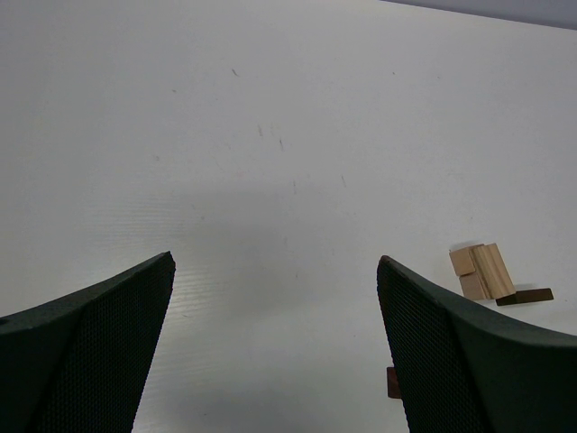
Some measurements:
<question>Give the 3D distance separating the brick at (525, 297) and the spot at (151, 280). [meters]</question>
<answer>Roughly 0.446 m in a straight line.</answer>
<question>Give the 3D distance separating the spot at (375, 31) and the spot at (306, 87). [meters]</question>
<answer>Roughly 0.175 m in a straight line.</answer>
<question>Give the 3D distance separating the spot at (480, 123) and the spot at (228, 298). [meters]</question>
<answer>Roughly 0.457 m in a straight line.</answer>
<question>Give the 3D distance separating the spot at (435, 417) and the spot at (401, 412). [meters]</question>
<answer>Roughly 0.319 m in a straight line.</answer>
<question>I'd like the distance from the camera to the brick at (525, 297). [meters]</question>
<answer>Maybe 0.415 m.</answer>
